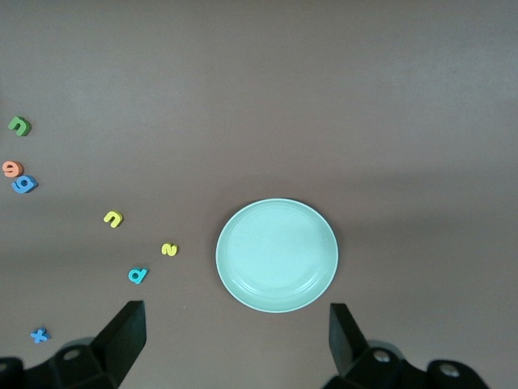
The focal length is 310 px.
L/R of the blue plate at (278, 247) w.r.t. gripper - Right.
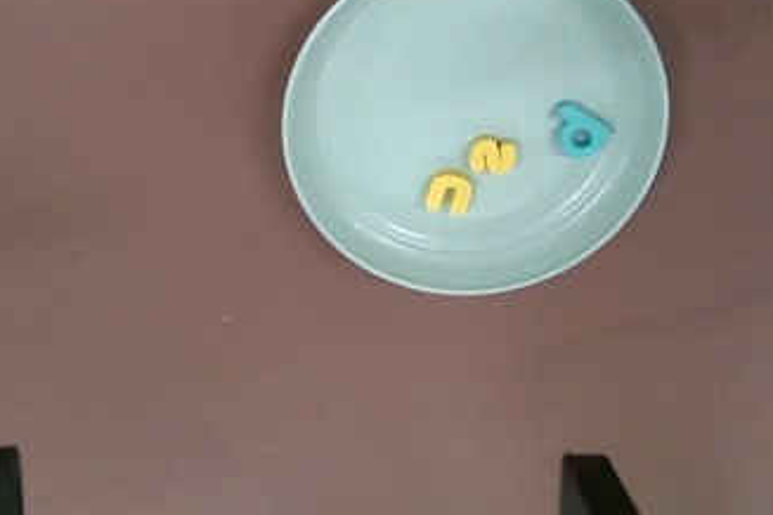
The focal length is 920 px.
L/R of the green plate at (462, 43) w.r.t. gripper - Right.
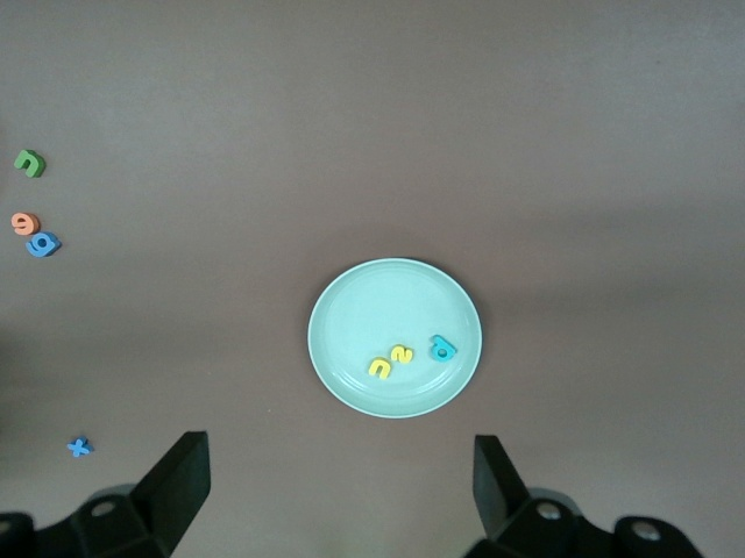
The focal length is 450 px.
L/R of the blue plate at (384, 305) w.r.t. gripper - Right.
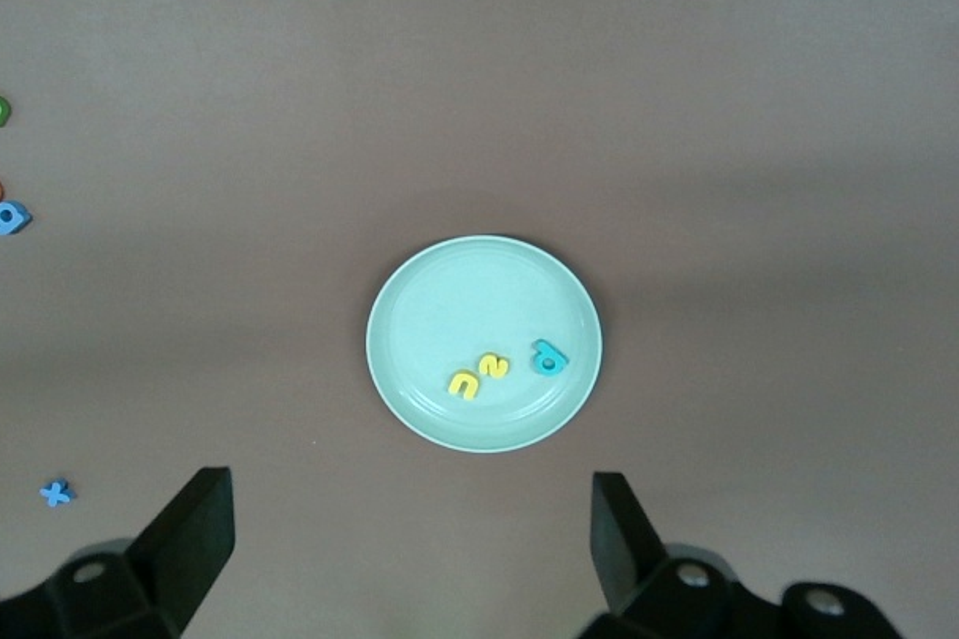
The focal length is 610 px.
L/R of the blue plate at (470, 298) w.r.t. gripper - Right.
